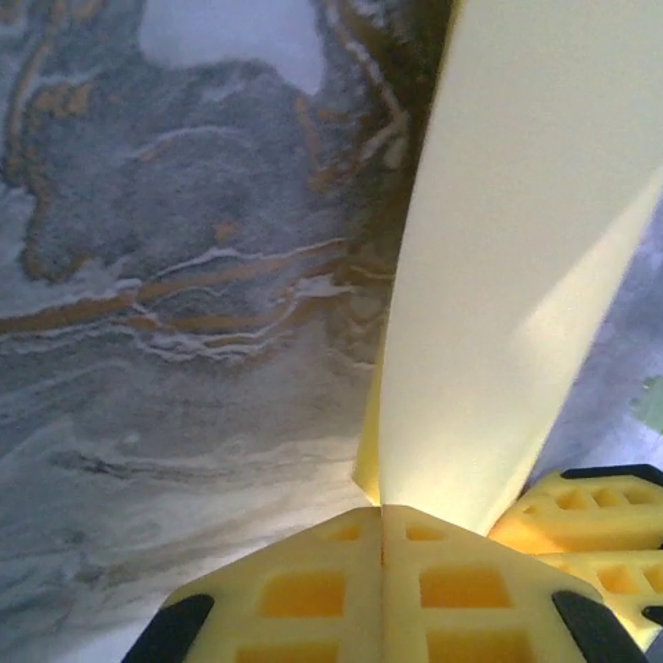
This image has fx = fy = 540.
Moving straight along its axis, the tool tip reaches the level of the paper at (543, 276) after 3.8 centimetres.
The TCP must translate sideways to align with the paper at (543, 276), by 3.4 centimetres to the right.
